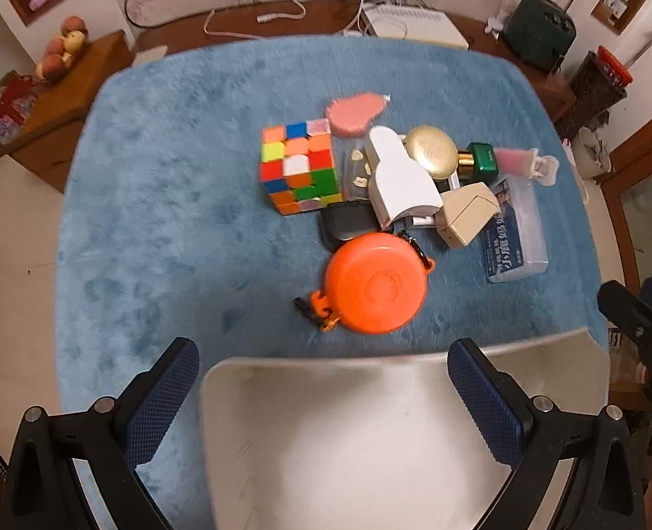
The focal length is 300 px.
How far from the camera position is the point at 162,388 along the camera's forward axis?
3.14 inches

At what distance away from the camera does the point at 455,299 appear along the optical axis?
0.820ft

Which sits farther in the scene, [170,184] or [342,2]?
[342,2]

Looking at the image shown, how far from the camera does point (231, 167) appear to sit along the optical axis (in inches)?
10.45

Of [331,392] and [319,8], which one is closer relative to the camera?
[331,392]

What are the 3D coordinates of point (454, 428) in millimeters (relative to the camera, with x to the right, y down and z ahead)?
(117, 150, 224)

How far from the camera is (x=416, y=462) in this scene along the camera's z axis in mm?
216

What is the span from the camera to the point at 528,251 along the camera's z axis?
0.204 m

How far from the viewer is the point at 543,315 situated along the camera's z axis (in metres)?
0.250

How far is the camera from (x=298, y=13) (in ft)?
2.383

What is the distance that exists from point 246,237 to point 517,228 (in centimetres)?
23.2

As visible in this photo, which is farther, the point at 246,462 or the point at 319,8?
the point at 319,8

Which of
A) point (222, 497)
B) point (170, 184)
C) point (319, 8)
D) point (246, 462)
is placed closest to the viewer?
point (222, 497)

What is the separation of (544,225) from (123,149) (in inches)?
19.26

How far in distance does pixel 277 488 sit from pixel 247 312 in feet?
0.533

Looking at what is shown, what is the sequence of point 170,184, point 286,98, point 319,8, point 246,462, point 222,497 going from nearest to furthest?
point 222,497
point 246,462
point 170,184
point 286,98
point 319,8

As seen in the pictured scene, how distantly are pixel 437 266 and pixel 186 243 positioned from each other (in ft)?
0.747

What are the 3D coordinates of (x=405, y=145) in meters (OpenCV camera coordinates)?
(0.070, -0.103, 0.238)

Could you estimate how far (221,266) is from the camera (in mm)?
245

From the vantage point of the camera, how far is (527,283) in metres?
0.257

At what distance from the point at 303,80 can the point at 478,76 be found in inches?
9.70

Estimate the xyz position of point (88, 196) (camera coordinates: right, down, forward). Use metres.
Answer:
(-0.269, -0.075, 0.252)

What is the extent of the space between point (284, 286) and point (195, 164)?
15.3cm
